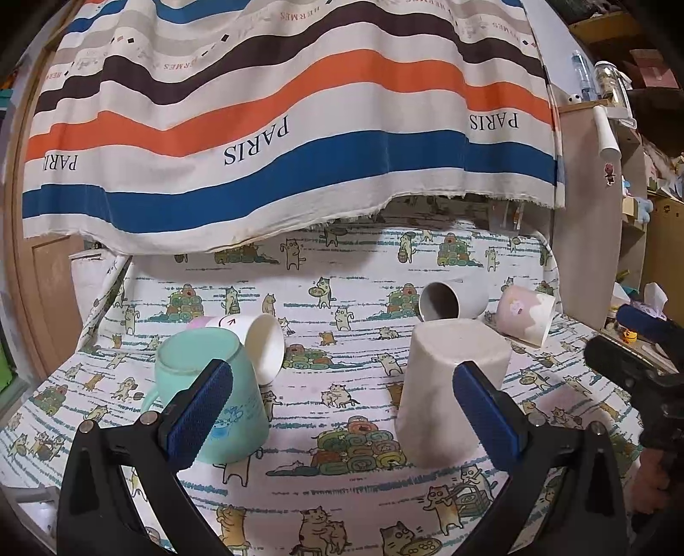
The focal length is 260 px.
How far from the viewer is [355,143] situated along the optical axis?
30.2 centimetres

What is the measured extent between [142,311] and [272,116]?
0.40 metres

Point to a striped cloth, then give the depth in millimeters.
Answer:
(278,128), 320 millimeters

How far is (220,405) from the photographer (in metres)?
0.10

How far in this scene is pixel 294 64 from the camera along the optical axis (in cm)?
30.7

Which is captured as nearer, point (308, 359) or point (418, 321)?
point (308, 359)

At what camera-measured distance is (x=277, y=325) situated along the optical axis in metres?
0.30

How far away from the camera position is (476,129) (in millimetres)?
428

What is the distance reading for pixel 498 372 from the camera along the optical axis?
0.454ft

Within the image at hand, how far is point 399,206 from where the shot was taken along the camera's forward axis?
583mm

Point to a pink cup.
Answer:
[523, 314]

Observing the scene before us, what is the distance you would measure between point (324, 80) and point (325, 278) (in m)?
0.32

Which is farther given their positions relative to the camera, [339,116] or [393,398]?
[339,116]

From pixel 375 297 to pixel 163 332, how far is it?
38.2 centimetres

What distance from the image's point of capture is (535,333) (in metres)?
0.31

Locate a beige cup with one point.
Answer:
[452, 385]

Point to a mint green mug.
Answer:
(244, 399)

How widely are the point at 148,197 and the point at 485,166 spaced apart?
622mm

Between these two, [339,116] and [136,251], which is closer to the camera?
[339,116]

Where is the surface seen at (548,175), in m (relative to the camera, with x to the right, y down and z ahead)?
(0.446, -0.235, 0.395)

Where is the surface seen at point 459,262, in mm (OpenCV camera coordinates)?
(228, -44, 469)

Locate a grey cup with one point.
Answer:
(449, 299)

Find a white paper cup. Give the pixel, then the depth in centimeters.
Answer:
[260, 342], 30.1 centimeters
